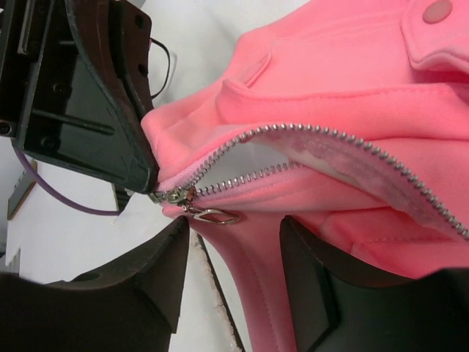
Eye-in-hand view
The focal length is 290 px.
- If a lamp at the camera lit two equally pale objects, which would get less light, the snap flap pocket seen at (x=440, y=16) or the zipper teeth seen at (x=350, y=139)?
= the snap flap pocket
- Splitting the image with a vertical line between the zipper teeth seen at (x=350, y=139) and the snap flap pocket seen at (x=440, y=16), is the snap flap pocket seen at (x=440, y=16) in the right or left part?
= right
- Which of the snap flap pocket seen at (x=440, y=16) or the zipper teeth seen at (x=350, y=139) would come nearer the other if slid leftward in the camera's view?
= the snap flap pocket
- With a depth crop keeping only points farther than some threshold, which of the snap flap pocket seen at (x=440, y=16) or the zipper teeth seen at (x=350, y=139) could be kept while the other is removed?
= the snap flap pocket
